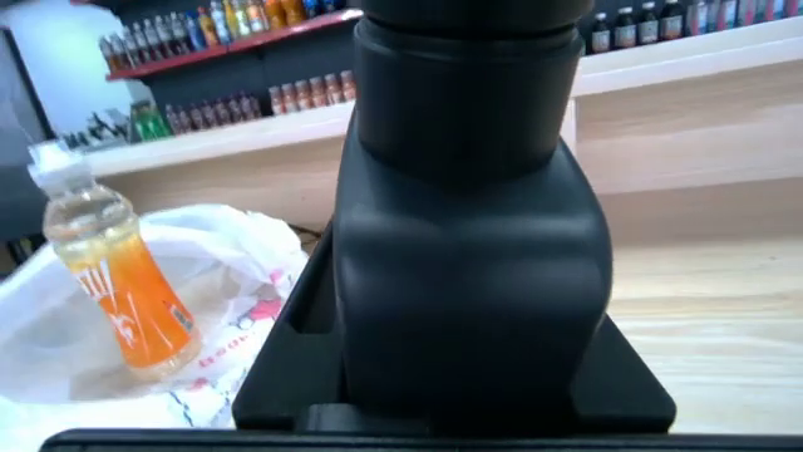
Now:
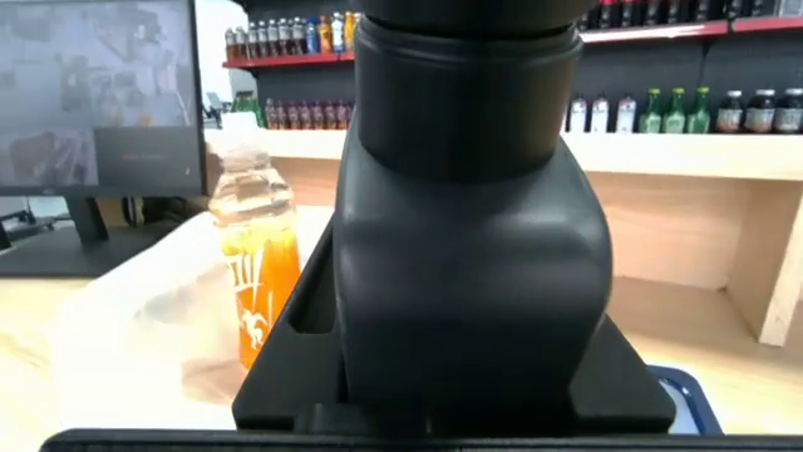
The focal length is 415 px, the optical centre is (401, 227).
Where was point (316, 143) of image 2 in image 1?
[177, 149]
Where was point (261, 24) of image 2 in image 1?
[136, 27]
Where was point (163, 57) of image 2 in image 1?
out of view
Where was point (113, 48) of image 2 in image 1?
out of view
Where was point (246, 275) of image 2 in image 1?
[99, 286]
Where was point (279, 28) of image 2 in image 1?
[157, 28]
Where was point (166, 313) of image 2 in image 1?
[35, 337]
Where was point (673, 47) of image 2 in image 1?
out of view
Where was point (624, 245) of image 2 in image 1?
hidden
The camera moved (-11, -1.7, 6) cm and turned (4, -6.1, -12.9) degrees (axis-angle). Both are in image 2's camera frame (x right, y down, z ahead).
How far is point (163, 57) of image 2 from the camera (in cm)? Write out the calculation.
Same point in image 1: out of view, so can't triangulate
Estimated depth ≈ 57.4 cm
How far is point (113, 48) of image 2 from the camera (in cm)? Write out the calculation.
Same point in image 1: out of view, so can't triangulate
Estimated depth ≈ 57.8 cm
